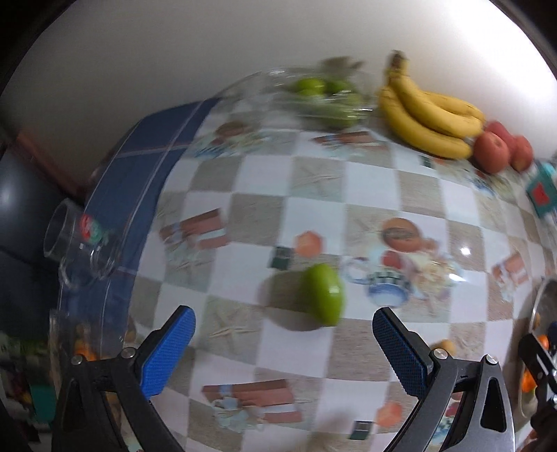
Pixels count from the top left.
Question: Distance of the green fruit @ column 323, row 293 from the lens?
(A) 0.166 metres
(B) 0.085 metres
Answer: (A)

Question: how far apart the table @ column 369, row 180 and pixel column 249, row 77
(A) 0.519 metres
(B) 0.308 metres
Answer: (B)

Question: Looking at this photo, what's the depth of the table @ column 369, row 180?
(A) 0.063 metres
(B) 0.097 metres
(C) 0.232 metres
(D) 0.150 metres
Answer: (C)

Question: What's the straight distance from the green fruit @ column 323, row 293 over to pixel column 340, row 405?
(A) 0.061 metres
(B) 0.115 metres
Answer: (B)

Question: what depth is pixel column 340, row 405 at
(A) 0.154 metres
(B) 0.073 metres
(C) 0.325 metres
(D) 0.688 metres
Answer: (A)

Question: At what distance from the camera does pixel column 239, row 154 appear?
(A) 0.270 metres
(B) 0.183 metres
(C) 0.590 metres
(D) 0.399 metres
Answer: (A)

